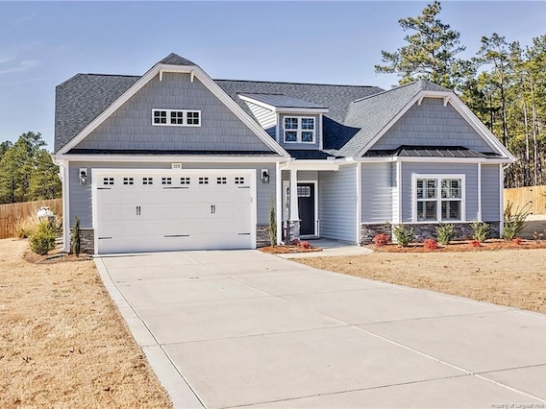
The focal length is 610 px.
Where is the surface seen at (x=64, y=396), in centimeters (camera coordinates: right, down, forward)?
(-184, 169, 539)

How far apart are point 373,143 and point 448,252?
15.0ft

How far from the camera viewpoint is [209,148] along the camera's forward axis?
19562 mm

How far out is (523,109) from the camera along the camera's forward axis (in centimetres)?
5463

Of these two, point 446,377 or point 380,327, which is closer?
point 446,377

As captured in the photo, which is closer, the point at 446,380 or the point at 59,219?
the point at 446,380

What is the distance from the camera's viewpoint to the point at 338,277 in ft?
42.6

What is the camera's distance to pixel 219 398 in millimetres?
5327

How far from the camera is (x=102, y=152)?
60.0 feet

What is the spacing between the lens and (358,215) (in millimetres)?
20569

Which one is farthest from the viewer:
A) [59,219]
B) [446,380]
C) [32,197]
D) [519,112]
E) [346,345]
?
[519,112]

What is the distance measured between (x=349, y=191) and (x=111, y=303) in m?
12.5

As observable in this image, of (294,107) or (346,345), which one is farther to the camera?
(294,107)

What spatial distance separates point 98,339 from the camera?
294 inches

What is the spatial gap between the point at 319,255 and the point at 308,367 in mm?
11316

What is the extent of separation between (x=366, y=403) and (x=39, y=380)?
3111 millimetres

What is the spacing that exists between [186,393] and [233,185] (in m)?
14.2

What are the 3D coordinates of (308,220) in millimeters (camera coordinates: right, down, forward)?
(1359, 613, 23399)

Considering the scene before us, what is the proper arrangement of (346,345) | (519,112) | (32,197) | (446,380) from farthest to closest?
(519,112), (32,197), (346,345), (446,380)

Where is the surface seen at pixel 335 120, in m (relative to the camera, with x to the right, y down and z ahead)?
(2.50, -3.39, 24.39)

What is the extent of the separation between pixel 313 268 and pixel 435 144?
9139 mm

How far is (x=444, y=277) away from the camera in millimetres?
12825

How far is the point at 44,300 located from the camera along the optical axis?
1036cm
